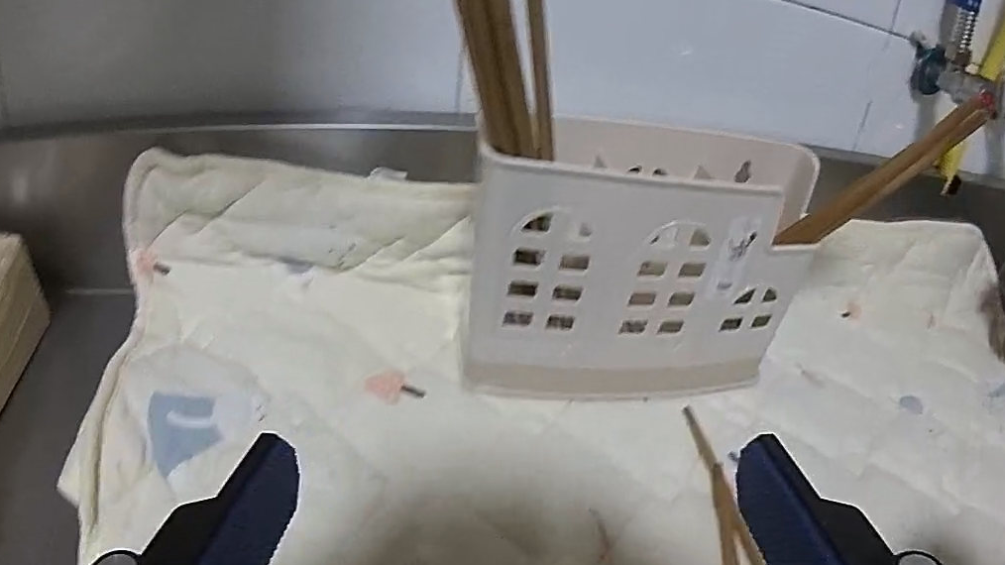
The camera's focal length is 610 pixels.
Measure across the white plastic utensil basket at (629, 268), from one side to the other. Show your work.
Real size: about 15.2 cm
Edge pixels: (631, 395), (653, 126)
Size in the image = sqrt((653 - 631)^2 + (395 - 126)^2) = 270 px
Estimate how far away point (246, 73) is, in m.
0.338
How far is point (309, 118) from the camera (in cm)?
34.8
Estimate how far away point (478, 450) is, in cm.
30.3
